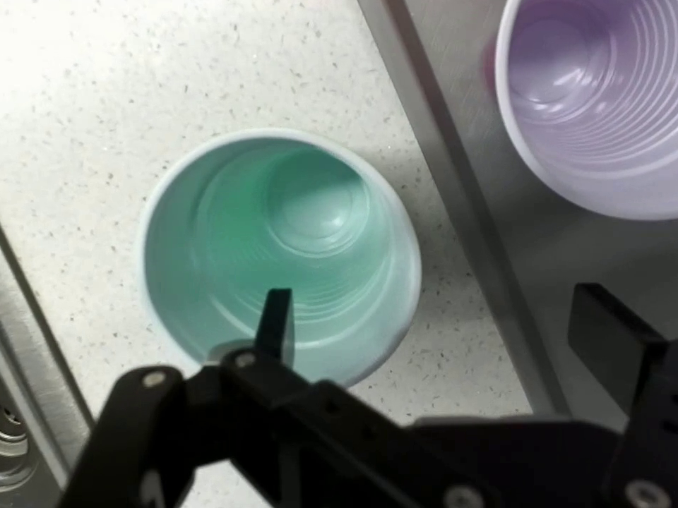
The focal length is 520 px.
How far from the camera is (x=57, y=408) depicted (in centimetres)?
31.6

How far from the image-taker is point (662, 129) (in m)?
0.20

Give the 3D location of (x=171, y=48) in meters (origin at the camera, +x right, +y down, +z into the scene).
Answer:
(-0.084, -0.103, 0.258)

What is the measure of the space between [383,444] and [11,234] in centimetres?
28.6

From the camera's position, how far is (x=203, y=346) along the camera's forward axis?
0.603 ft

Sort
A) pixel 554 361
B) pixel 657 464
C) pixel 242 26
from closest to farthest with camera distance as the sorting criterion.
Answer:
1. pixel 657 464
2. pixel 242 26
3. pixel 554 361

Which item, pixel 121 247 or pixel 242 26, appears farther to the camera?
pixel 121 247

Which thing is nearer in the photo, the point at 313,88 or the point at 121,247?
the point at 313,88

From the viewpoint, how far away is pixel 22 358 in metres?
0.31

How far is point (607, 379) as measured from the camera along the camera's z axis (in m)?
0.14

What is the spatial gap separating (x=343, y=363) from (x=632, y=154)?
0.13 m

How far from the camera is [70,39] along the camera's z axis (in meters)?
0.26

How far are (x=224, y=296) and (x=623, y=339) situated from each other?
0.463 ft

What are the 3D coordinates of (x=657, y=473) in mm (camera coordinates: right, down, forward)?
(46, 32, 75)

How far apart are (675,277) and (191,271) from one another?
241mm

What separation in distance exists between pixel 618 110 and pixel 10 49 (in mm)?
297

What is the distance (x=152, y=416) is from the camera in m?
0.10

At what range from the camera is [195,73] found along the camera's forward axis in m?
0.26

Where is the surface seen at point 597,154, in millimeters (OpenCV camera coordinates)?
(98, -38, 198)

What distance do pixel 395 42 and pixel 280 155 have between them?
0.08 m

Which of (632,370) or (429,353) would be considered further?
(429,353)

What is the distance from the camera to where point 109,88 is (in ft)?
0.87

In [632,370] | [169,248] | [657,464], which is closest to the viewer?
[657,464]
